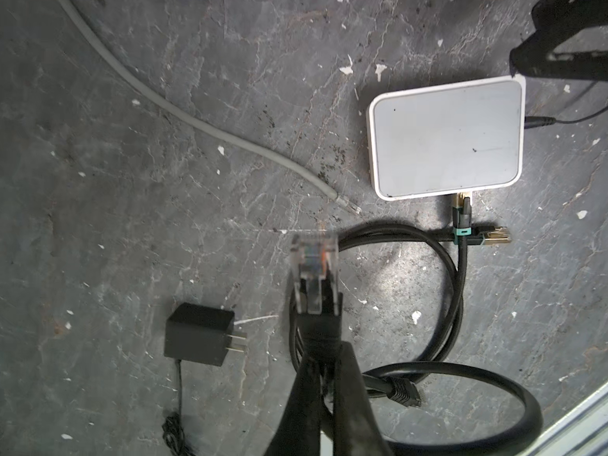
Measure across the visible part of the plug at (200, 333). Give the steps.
Real span ≈ 5.4 cm
Opposite edges: (165, 328), (232, 339)
Span in pixels = √((232 − 165)² + (339 − 328)²) = 68 px
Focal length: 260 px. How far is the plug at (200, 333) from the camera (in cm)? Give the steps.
Distance from the camera = focal length × real span ÷ span in pixels = 260 × 5.4 ÷ 68 = 20.6 cm
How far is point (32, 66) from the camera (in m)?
0.192
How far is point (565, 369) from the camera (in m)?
0.257
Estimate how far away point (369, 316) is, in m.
0.241
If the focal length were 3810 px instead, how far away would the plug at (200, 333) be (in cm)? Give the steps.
Distance from the camera = focal length × real span ÷ span in pixels = 3810 × 5.4 ÷ 68 = 302.6 cm
